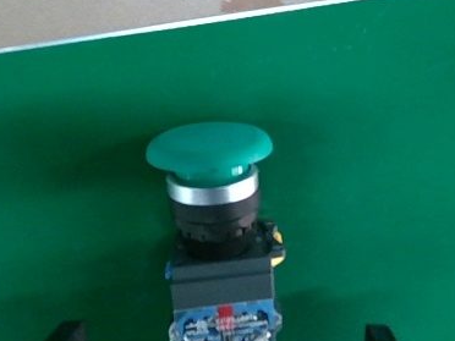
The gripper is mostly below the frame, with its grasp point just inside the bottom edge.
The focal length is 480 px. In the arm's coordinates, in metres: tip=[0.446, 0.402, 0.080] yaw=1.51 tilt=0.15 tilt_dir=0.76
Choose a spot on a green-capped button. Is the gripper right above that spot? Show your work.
Green-capped button: pixel (210, 153)
Going straight down, the gripper lands at: (230, 336)
Offset right in the picture ≈ -0.004 m
Offset up in the picture ≈ 0.065 m
Picture right, in the arm's axes = (cos(yaw), sin(yaw)) = (cos(1.51), sin(1.51)) = (0.061, 0.998)
Picture up, in the arm's axes = (-sin(yaw), cos(yaw)) = (-0.998, 0.061)
Move = offset right · picture right + offset up · picture up = -0.004 · (0.061, 0.998) + 0.065 · (-0.998, 0.061) = (-0.065, 0.000) m
Goal = tip + move = (0.446, 0.402) + (-0.065, 0.000) = (0.381, 0.402) m
Distance to move = √((-0.065)² + 0.000²) = 0.065 m
Lined up (within 0.02 m)? 0.065 ≥ 0.02, so no
